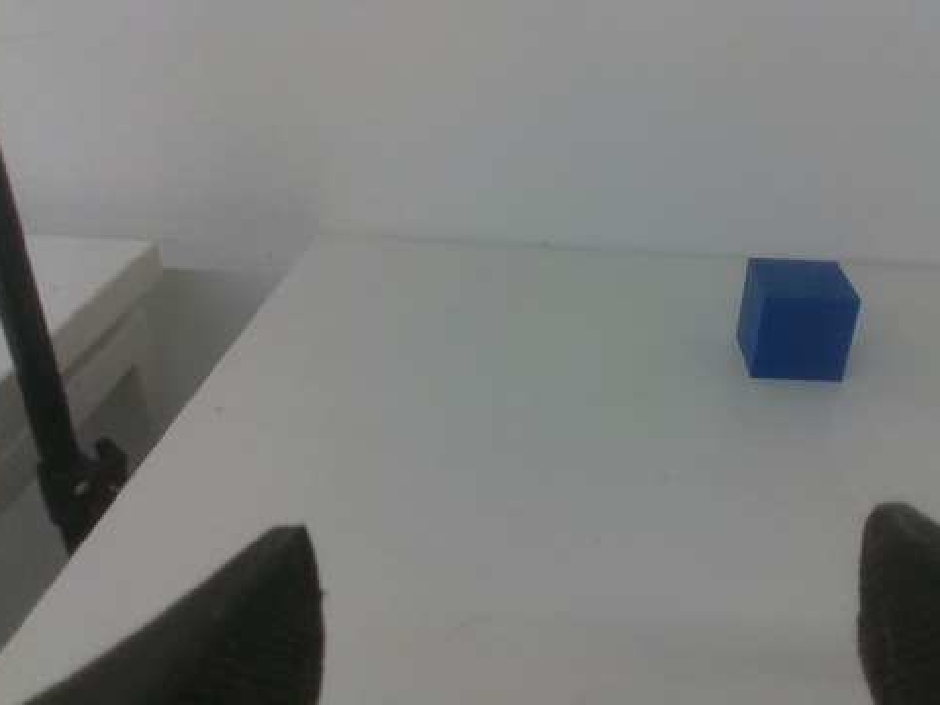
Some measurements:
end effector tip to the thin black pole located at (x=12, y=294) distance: 42.0cm
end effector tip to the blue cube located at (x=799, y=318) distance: 36.9cm
